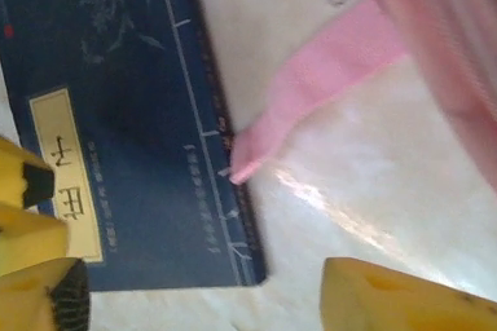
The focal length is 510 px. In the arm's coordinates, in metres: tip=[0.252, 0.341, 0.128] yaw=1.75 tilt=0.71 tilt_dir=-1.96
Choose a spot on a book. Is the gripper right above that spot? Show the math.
Book: pixel (117, 111)
Where the gripper would land: (387, 162)
Gap right in the image: about -0.125 m
Gap up in the image: about 0.011 m
Image right, in the arm's axes = (cos(yaw), sin(yaw)) = (cos(1.75), sin(1.75)) = (-0.178, 0.984)
Image up, in the arm's axes = (-sin(yaw), cos(yaw)) = (-0.984, -0.178)
Move = gap right * image right + gap up * image up = -0.125 * (-0.178, 0.984) + 0.011 * (-0.984, -0.178) = (0.011, -0.125) m
New position = tip + move = (0.252, 0.341) + (0.011, -0.125) = (0.263, 0.216) m
Distance to move = sqrt(0.011^2 + (-0.125)^2) = 0.125 m
Lined up (within 0.02 m)? 0.125 >= 0.02, so no
